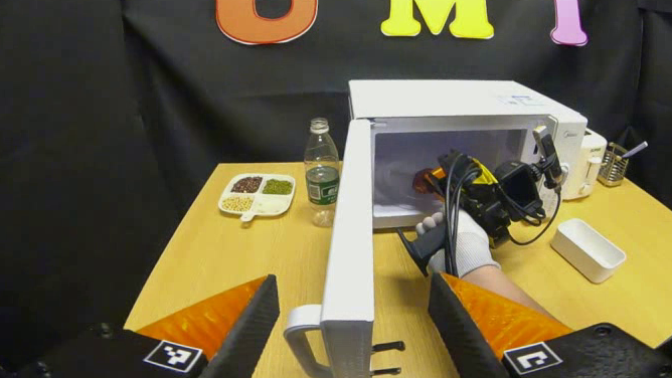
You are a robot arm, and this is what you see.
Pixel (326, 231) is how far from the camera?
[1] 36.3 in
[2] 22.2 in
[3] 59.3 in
[2]

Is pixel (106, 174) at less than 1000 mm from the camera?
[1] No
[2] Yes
[2]

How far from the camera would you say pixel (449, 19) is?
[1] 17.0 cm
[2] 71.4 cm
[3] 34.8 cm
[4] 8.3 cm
[2]

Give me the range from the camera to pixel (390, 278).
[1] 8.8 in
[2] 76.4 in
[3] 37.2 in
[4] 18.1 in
[4]

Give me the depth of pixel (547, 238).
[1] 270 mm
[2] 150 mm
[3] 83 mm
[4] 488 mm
[4]

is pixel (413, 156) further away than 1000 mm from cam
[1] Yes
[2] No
[2]

